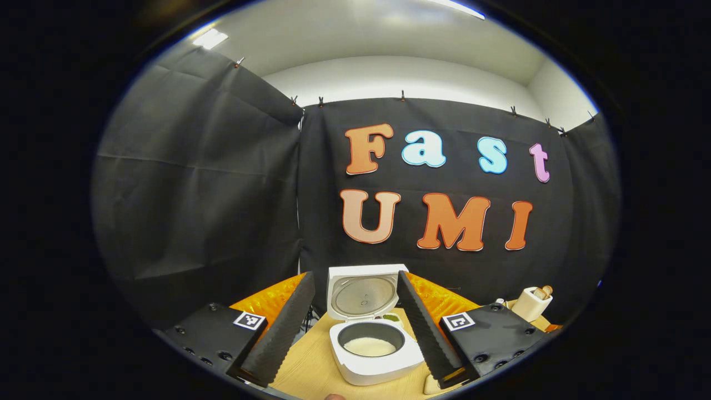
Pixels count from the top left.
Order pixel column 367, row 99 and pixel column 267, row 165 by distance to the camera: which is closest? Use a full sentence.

Between pixel column 367, row 99 and pixel column 267, row 165, the one that comes first in depth is pixel column 267, row 165.

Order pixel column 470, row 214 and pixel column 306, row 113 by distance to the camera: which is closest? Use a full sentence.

Between pixel column 470, row 214 and pixel column 306, row 113, the one that comes first in depth is pixel column 470, row 214.

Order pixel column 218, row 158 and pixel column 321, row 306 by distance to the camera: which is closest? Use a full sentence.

Between pixel column 218, row 158 and pixel column 321, row 306, the one that comes first in depth is pixel column 218, row 158.

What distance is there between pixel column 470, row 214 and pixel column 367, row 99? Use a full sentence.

A straight line from pixel column 470, row 214 to pixel column 367, row 99 would be 94.2 cm long.

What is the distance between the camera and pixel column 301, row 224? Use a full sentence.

In camera coordinates, pixel column 301, row 224 has a depth of 103.6 cm.

